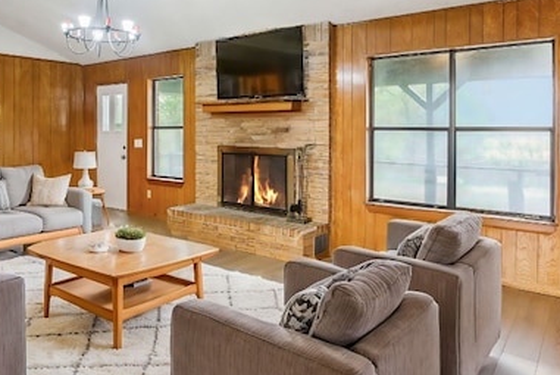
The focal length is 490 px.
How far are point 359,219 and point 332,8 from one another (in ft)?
6.98

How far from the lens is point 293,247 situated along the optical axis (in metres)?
4.94

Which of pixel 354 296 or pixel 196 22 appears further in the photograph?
pixel 196 22

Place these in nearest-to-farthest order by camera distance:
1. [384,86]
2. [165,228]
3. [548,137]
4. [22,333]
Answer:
[22,333]
[548,137]
[384,86]
[165,228]

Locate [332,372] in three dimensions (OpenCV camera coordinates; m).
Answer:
(0.14, 0.52, 1.46)

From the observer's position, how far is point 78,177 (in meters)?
7.62

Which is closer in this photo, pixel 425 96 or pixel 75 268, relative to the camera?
pixel 75 268

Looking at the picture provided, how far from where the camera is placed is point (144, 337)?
10.0 feet

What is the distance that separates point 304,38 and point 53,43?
154 inches

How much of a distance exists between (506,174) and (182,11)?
362 centimetres

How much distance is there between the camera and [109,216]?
687 cm

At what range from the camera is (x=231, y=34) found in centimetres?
559

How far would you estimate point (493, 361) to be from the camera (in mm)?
3012

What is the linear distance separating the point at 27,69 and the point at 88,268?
5.03 m

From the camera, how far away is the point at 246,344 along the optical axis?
1.63 m

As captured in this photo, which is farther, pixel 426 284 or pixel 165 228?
pixel 165 228

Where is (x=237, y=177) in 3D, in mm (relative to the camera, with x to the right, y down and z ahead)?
(-527, -135, 5911)

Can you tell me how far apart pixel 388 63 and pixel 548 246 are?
2.10 meters

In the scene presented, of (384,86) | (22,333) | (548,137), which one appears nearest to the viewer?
(22,333)

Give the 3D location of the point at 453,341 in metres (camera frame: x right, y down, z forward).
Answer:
(0.73, 0.65, 2.24)

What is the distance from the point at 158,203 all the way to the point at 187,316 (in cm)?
532

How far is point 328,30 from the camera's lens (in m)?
4.97

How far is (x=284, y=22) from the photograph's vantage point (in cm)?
512
